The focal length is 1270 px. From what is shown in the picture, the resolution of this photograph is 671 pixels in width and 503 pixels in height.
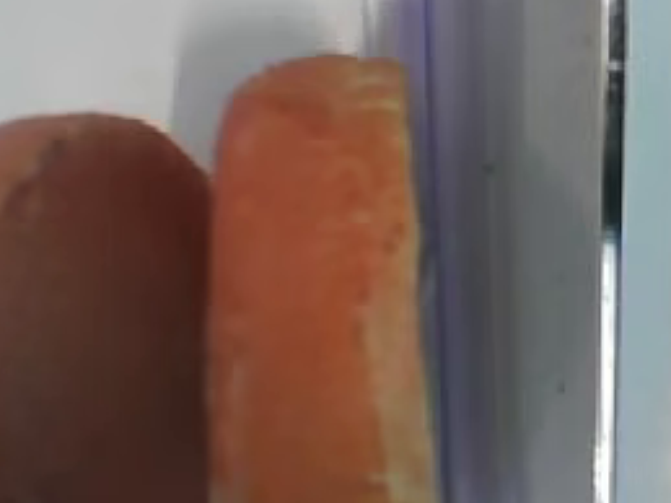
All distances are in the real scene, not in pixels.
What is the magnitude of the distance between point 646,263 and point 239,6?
0.068 m

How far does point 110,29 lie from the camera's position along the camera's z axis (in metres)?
0.186

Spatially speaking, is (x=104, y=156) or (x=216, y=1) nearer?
(x=104, y=156)

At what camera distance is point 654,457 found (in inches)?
7.45

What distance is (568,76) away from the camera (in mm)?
173

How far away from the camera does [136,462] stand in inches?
5.70

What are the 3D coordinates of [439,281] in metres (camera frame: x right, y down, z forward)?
(0.015, 0.004, 0.188)

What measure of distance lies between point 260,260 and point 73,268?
0.035 meters

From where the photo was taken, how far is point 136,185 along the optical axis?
146 millimetres

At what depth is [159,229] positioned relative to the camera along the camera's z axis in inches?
5.98

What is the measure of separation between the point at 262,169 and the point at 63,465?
4.0 cm

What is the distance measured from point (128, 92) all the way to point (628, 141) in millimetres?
73

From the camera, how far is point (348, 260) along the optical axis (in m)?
0.102

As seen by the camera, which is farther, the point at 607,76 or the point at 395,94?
the point at 607,76

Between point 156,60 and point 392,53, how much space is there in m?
0.035

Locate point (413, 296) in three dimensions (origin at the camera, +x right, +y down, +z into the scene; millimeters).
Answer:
(6, 4, 102)

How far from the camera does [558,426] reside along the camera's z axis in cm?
19.2

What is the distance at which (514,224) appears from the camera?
18.2 centimetres

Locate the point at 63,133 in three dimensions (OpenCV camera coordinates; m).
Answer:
(-0.029, -0.012, 0.136)

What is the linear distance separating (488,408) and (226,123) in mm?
88
